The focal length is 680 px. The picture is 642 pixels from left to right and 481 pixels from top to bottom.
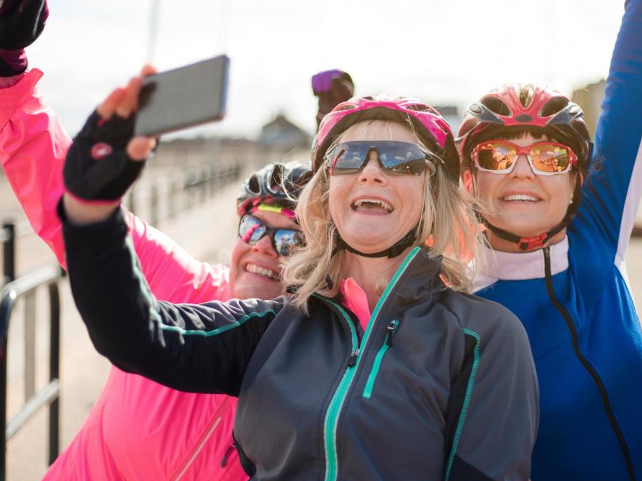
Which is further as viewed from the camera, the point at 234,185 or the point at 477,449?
the point at 234,185

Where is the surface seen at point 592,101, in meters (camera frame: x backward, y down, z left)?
(-4.21, -0.89, -1.74)

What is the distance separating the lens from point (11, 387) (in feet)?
18.1

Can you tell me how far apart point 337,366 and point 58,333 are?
9.33 feet

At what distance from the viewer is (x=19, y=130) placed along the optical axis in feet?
7.06

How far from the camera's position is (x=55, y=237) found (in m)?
2.16

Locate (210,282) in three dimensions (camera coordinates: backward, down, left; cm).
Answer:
(-267, 17, 43)

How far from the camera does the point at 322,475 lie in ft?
5.45

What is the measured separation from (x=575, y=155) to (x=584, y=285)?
0.47 meters

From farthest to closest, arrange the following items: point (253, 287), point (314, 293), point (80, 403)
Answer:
point (80, 403), point (253, 287), point (314, 293)

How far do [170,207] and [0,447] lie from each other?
1421cm

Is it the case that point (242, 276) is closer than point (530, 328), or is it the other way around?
point (530, 328)

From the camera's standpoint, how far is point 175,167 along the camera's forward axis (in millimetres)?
47085

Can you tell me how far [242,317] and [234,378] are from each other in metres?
0.17

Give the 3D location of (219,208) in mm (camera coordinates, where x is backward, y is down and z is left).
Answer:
(-21644, -1025, 3180)

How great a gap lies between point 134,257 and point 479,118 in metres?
1.38

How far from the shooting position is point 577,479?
2.11m

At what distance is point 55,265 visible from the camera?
16.7 ft

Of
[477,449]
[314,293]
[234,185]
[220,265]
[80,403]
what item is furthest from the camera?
[234,185]

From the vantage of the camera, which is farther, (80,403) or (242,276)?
(80,403)

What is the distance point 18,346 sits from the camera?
626cm

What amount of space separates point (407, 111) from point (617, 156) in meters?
0.90

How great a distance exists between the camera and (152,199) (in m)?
15.0
